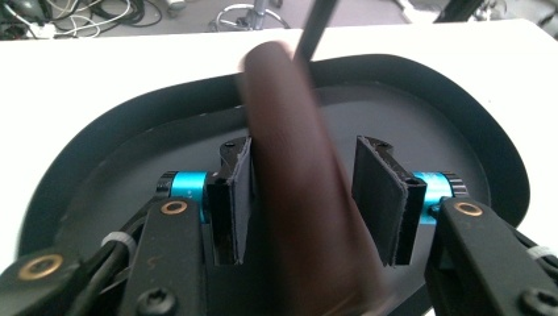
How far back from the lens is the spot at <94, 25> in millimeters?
978

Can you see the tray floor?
Yes.

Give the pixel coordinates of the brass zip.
Not in the image.

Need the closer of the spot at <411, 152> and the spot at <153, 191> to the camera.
spot at <153, 191>

